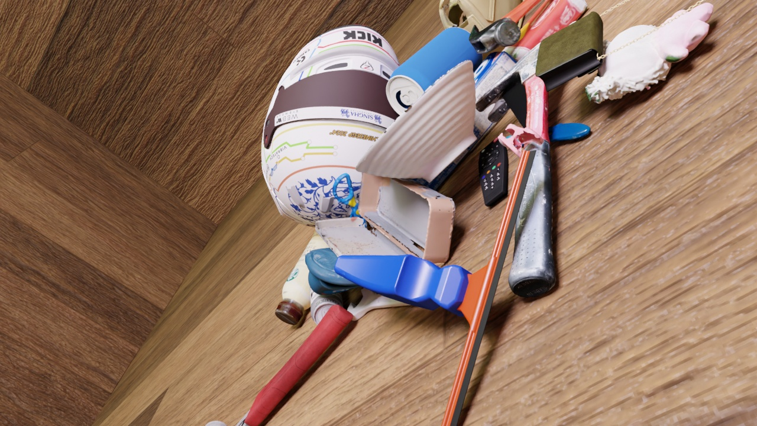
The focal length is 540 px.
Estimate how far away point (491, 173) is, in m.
0.612
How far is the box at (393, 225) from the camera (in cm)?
65.0
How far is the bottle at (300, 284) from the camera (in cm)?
86.9
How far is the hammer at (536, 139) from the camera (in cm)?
52.2
